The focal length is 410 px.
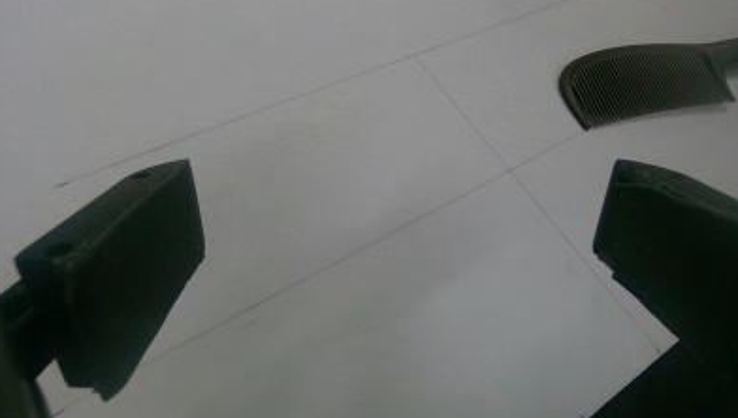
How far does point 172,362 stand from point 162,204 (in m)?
0.11

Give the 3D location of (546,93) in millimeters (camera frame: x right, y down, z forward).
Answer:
(108, -70, 246)

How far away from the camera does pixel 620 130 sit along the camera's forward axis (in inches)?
9.35

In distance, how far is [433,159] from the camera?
0.704 ft

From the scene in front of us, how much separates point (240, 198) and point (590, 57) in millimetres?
227

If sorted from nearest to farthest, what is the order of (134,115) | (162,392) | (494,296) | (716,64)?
(162,392)
(494,296)
(134,115)
(716,64)

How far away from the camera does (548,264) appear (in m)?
0.19

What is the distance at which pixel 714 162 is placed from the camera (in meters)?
0.23

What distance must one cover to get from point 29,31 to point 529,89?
284mm

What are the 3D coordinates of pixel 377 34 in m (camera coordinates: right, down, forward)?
(0.005, -0.107, 0.252)

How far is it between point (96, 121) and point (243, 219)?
92 mm

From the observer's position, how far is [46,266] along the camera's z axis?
0.05 meters

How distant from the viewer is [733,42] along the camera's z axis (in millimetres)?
265

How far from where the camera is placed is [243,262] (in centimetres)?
17.8

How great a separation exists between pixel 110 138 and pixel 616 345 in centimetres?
25.5

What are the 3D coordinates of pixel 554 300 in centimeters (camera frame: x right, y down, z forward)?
(8.5, 4.2, 18.6)

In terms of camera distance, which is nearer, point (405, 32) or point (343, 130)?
point (343, 130)

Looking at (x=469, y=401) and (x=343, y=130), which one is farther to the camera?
(x=343, y=130)

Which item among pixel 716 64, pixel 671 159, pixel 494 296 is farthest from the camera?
pixel 716 64

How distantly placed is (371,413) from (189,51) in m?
0.21

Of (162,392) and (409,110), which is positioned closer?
(162,392)

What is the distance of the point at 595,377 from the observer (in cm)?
17.2

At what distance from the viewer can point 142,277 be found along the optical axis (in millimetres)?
68
